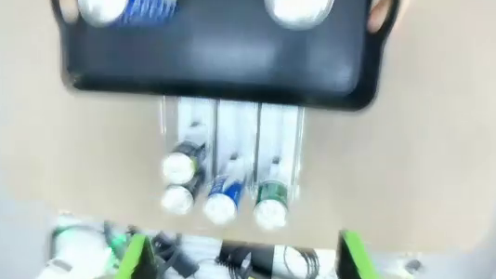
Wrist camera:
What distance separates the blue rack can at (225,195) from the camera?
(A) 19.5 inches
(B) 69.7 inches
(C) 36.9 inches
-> A
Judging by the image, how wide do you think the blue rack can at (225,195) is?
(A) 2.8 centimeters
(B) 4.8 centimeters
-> B
